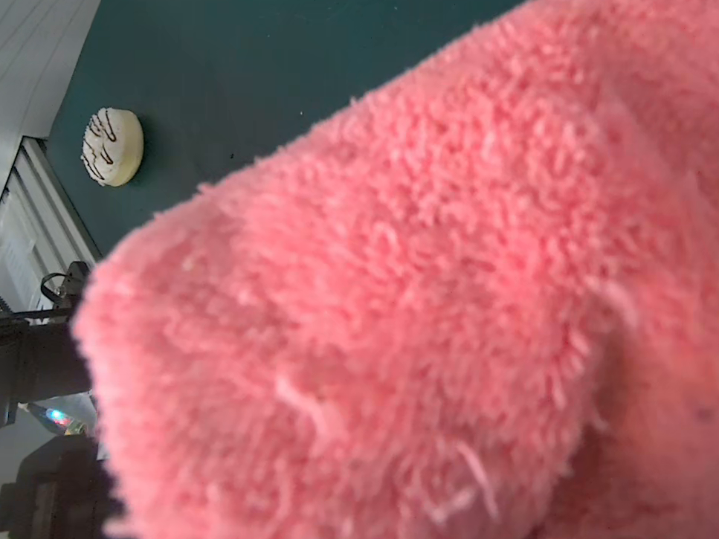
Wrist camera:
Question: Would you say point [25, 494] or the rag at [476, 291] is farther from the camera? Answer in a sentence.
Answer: Of the pair point [25, 494] and the rag at [476, 291], the one farther out is point [25, 494].

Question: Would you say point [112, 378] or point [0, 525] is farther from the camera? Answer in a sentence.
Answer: Of the pair point [112, 378] and point [0, 525], the one farther out is point [0, 525].

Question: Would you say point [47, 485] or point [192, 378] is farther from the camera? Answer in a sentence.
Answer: Of the pair point [47, 485] and point [192, 378], the one farther out is point [47, 485].

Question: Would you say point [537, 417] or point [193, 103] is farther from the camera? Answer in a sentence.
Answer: Of the pair point [537, 417] and point [193, 103], the one farther out is point [193, 103].

